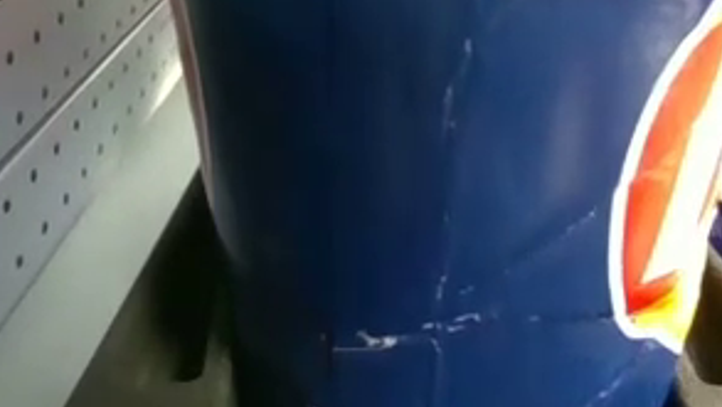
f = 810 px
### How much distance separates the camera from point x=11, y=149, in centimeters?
approx. 35.4 cm

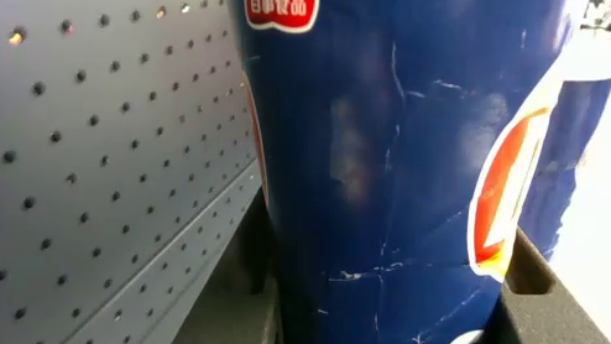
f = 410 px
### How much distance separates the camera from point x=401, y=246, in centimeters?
approx. 6.6 cm

